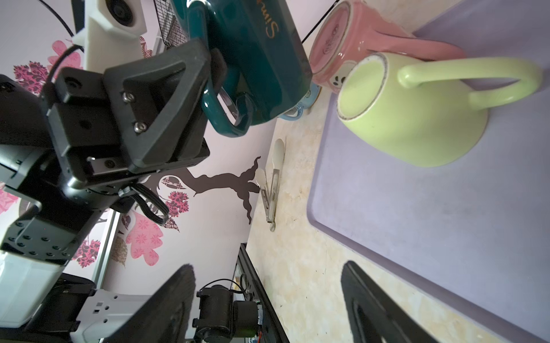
**Scrolling through this picture from its lower end, which of the light green mug at [407, 105] or the dark green mug at [249, 27] do you come across first?**
the light green mug

**If some code reports x(the dark green mug at [249, 27]) > x(the light green mug at [407, 105]) for this photo, which way across the image, right or left, does its x-axis run?**
left

**Suppose the picture is rotated 270 degrees clockwise. Is the light green mug at [407, 105] then in the bottom or top half?**
top

